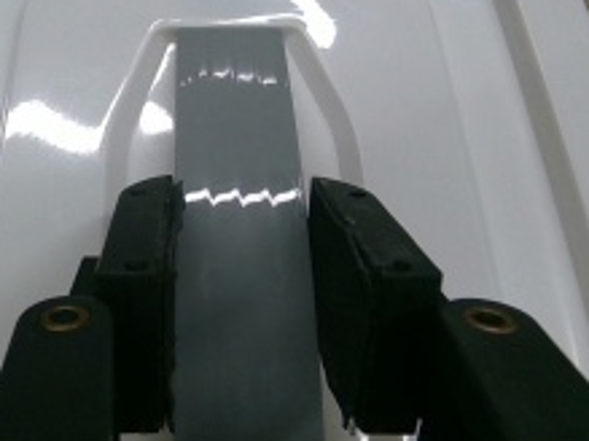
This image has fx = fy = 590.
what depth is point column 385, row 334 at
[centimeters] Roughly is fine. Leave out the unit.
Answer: 8
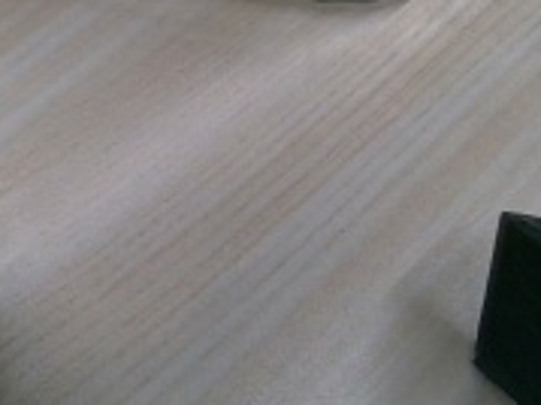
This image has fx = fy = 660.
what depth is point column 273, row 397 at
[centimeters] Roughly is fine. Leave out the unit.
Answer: 10
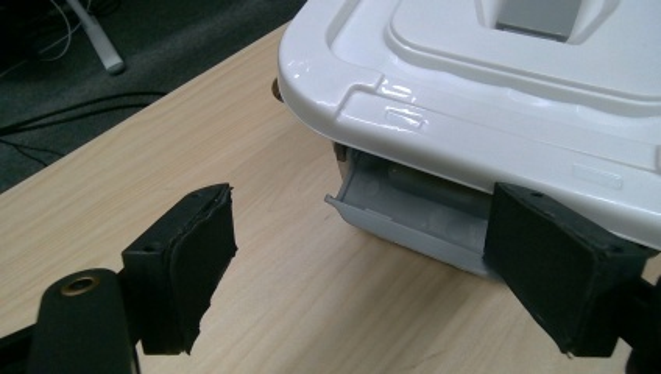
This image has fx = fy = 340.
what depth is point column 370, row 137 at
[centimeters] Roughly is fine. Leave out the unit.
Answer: 13
